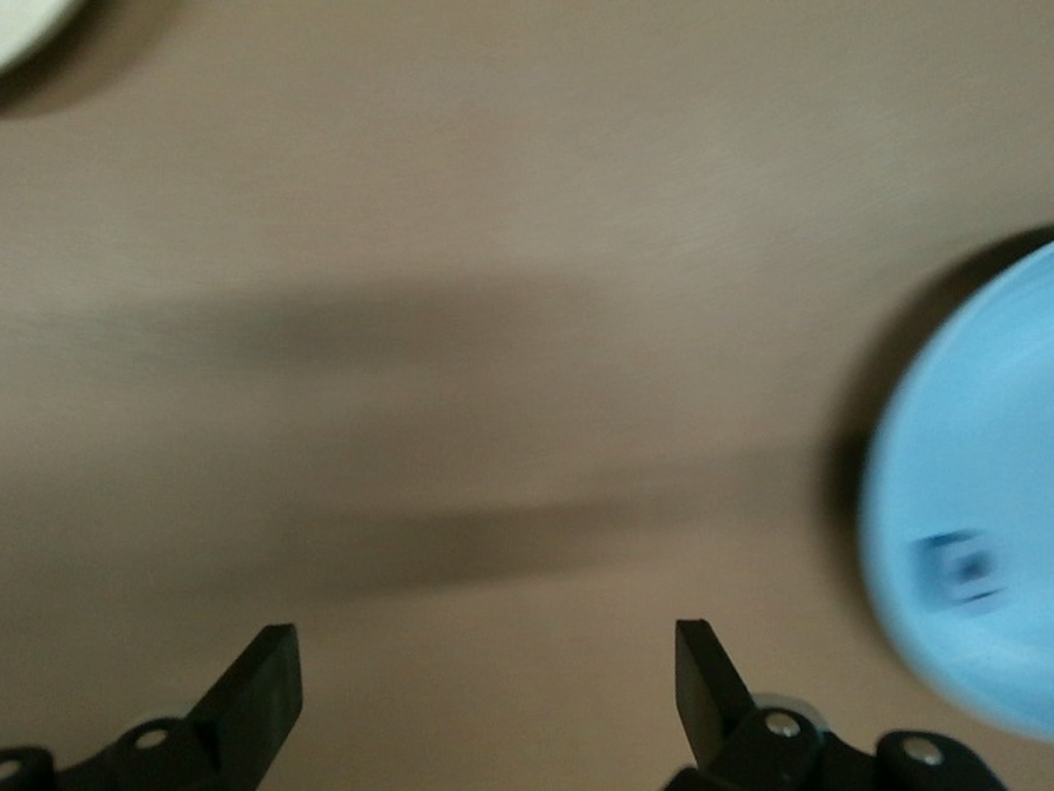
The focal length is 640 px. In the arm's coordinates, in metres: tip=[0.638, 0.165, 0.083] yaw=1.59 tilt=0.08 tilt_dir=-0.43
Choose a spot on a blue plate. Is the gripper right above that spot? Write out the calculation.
Blue plate: pixel (957, 519)
Spot straight below the gripper: (508, 510)
Gap right in the picture ≈ 0.173 m
Gap up in the picture ≈ -0.004 m
Picture right, in the arm's axes = (cos(yaw), sin(yaw)) = (cos(1.59), sin(1.59)) = (-0.019, 1.000)
Picture up, in the arm's axes = (-sin(yaw), cos(yaw)) = (-1.000, -0.019)
Move = gap right × picture right + gap up × picture up = 0.173 × (-0.019, 1.000) + (-0.004) × (-1.000, -0.019) = (0.001, 0.173) m
New position = tip + move = (0.638, 0.165) + (0.001, 0.173) = (0.639, 0.338) m
Length of the move = √(0.001² + 0.173²) = 0.173 m
Lined up (within 0.02 m)? 0.173 ≥ 0.02, so no
